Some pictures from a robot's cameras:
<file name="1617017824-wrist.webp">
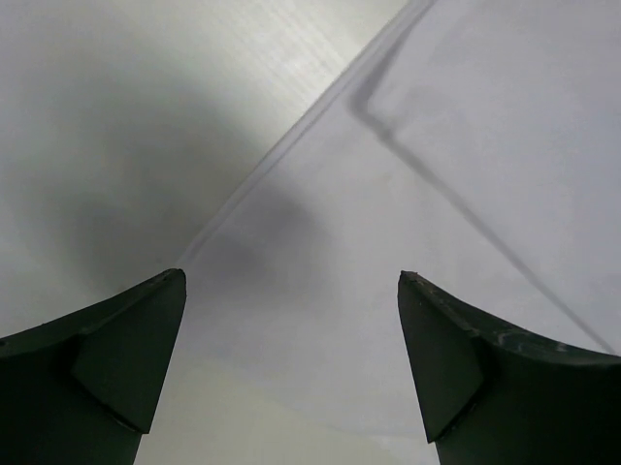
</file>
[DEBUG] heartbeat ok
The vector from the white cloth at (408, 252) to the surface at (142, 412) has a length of 176 millimeters.
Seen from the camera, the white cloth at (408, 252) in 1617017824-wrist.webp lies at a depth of 240 millimeters.
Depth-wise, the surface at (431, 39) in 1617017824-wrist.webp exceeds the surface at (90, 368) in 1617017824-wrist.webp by 109 millimeters.
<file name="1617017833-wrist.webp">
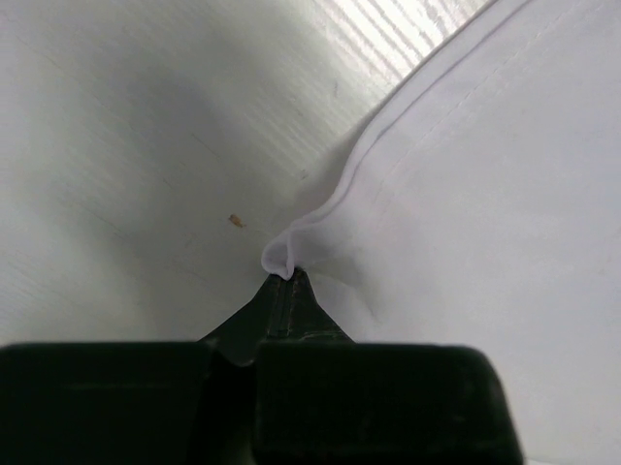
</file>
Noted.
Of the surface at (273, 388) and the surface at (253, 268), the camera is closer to the surface at (273, 388).
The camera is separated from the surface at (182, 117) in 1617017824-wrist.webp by 190 millimeters.
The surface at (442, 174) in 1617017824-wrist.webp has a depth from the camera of 224 millimeters.
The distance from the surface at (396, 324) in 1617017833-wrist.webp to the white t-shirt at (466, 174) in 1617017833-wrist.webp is 71 millimeters.
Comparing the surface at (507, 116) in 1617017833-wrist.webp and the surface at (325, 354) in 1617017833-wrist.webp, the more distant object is the surface at (507, 116) in 1617017833-wrist.webp.
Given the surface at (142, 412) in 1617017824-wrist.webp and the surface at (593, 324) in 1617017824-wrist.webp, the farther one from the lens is the surface at (593, 324) in 1617017824-wrist.webp.
